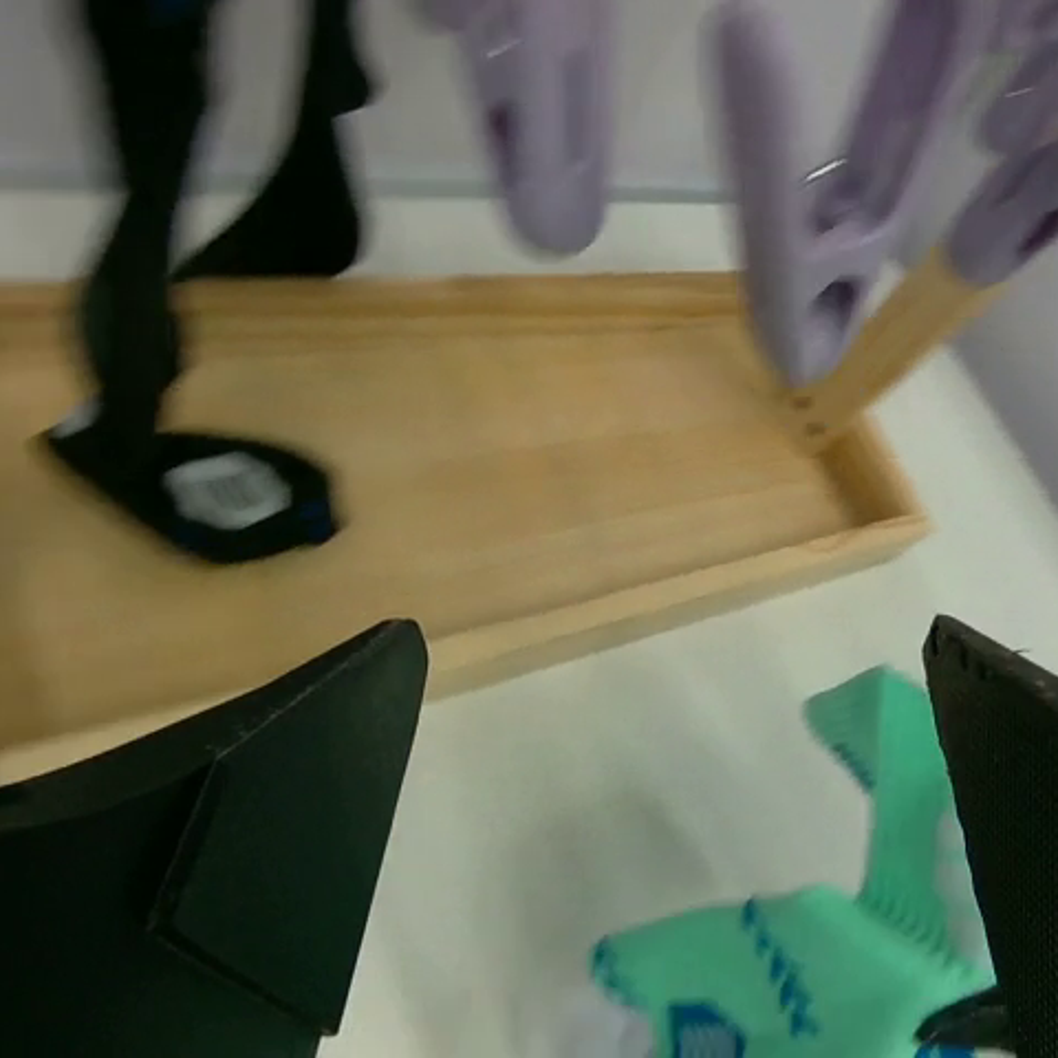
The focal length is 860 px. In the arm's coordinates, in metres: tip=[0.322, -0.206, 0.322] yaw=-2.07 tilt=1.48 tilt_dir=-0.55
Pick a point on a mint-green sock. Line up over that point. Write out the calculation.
Mint-green sock: pixel (821, 970)
Where the gripper would land: (371, 925)
Gap right in the picture ~ 0.113 m
Gap up in the picture ~ -0.031 m
Picture right, in the arm's axes = (cos(yaw), sin(yaw)) = (cos(-2.07), sin(-2.07)) = (-0.479, -0.878)
Picture up, in the arm's axes = (-sin(yaw), cos(yaw)) = (0.878, -0.479)
Move = gap right * picture right + gap up * picture up = 0.113 * (-0.479, -0.878) + (-0.031) * (0.878, -0.479) = (-0.081, -0.084) m
New position = tip + move = (0.322, -0.206) + (-0.081, -0.084) = (0.241, -0.290) m
Distance to move = sqrt((-0.081)**2 + (-0.084)**2) = 0.117 m
Lined up before moving (within 0.02 m)? 0.117 >= 0.02, so no
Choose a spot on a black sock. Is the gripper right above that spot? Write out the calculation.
Black sock: pixel (298, 230)
Where the gripper would land: (371, 925)
Gap right in the picture ~ -0.117 m
Gap up in the picture ~ 0.353 m
Picture right, in the arm's axes = (cos(yaw), sin(yaw)) = (cos(-2.07), sin(-2.07)) = (-0.479, -0.878)
Picture up, in the arm's axes = (-sin(yaw), cos(yaw)) = (0.878, -0.479)
Move = gap right * picture right + gap up * picture up = -0.117 * (-0.479, -0.878) + 0.353 * (0.878, -0.479) = (0.366, -0.066) m
New position = tip + move = (0.322, -0.206) + (0.366, -0.066) = (0.688, -0.272) m
Distance to move = sqrt(0.366**2 + (-0.066)**2) = 0.372 m
Lined up (within 0.02 m)? 0.372 >= 0.02, so no
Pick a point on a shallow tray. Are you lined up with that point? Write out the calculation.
Shallow tray: pixel (571, 472)
Where the gripper would land: (371, 925)
Gap right in the picture ~ 0.073 m
Gap up in the picture ~ 0.270 m
Picture right, in the arm's axes = (cos(yaw), sin(yaw)) = (cos(-2.07), sin(-2.07)) = (-0.479, -0.878)
Picture up, in the arm's axes = (-sin(yaw), cos(yaw)) = (0.878, -0.479)
Move = gap right * picture right + gap up * picture up = 0.073 * (-0.479, -0.878) + 0.270 * (0.878, -0.479) = (0.202, -0.193) m
New position = tip + move = (0.322, -0.206) + (0.202, -0.193) = (0.524, -0.399) m
Distance to move = sqrt(0.202**2 + (-0.193)**2) = 0.279 m
Lined up (within 0.02 m)? 0.279 >= 0.02, so no
